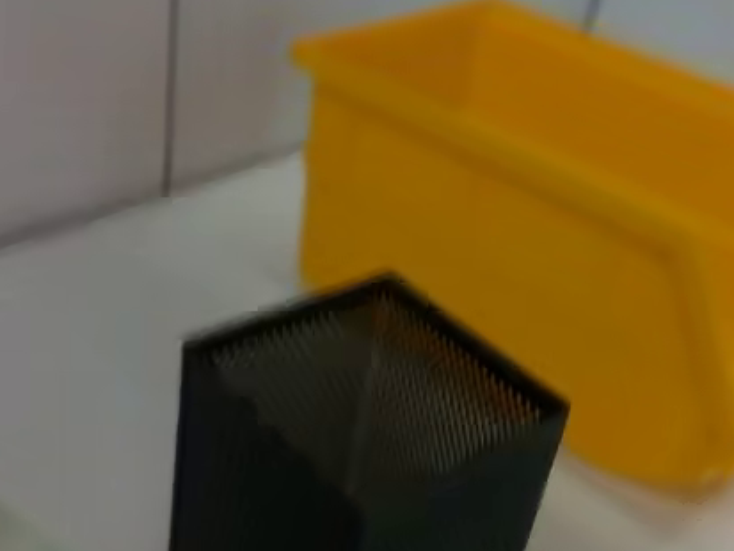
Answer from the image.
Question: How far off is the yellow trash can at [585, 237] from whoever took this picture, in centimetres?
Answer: roughly 38 centimetres

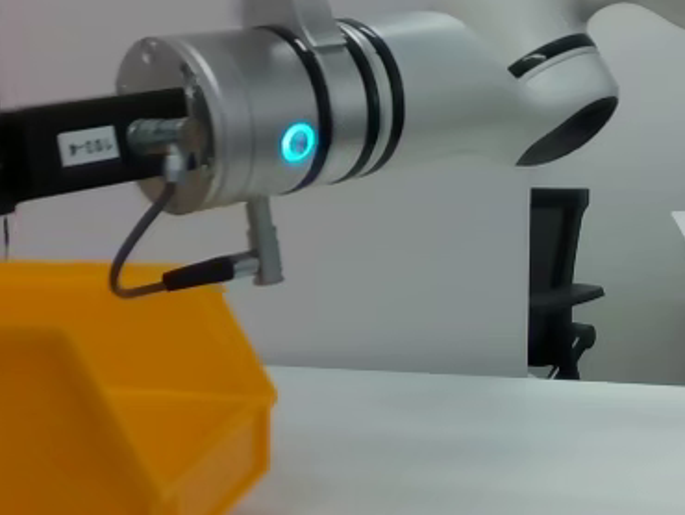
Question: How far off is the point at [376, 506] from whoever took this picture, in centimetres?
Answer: roughly 56 centimetres

